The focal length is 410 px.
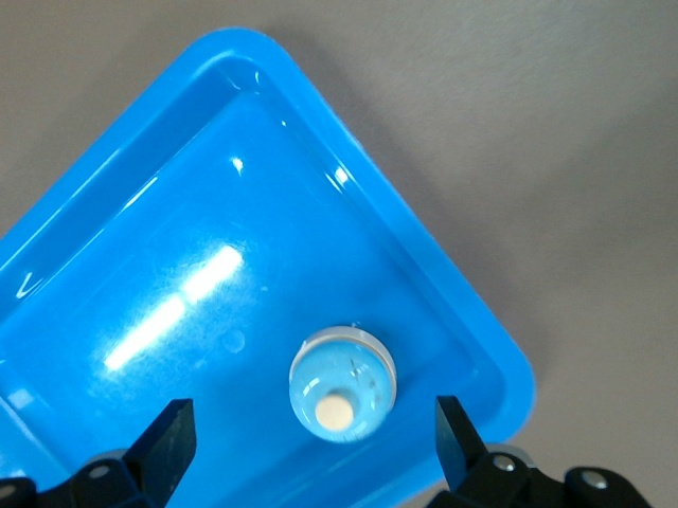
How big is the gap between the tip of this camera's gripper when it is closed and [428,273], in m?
0.085

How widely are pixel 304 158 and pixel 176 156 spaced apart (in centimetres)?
7.7

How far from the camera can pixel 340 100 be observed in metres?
0.227

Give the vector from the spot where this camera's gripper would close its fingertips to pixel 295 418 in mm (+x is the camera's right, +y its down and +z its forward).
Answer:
(-19, 46, 100)

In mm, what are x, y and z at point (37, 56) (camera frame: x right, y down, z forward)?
(-182, -119, 243)

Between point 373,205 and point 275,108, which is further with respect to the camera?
point 275,108

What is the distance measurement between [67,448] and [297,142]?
267 mm

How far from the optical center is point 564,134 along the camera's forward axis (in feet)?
0.712

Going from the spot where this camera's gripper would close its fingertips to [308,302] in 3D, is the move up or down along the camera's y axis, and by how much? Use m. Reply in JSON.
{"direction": "up", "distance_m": 0.032}

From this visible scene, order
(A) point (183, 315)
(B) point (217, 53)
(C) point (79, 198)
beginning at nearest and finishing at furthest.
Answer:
(B) point (217, 53)
(C) point (79, 198)
(A) point (183, 315)

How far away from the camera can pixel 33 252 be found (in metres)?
0.236

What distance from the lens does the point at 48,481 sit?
0.934 ft

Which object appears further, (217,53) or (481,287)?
(481,287)

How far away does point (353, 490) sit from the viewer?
257 mm

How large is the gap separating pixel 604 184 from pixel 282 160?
0.177 m

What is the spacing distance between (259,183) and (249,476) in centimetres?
19.6

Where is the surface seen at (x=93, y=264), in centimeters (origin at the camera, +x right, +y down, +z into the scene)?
(-15.8, 0.5, 25.9)

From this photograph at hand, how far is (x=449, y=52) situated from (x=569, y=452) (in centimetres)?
24.5

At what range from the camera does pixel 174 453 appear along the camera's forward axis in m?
0.130

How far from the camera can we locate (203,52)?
0.199 m

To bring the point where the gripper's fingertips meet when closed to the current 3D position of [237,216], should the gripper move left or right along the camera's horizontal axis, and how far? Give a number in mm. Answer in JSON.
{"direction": "left", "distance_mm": 51}

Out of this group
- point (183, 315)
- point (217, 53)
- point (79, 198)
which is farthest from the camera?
point (183, 315)

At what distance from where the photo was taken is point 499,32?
0.212 m

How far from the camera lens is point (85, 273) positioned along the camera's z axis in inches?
10.27

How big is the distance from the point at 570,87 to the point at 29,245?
30.8 cm

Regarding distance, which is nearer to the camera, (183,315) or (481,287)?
(481,287)

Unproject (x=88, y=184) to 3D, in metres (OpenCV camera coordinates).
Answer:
(-0.136, -0.038, 0.219)
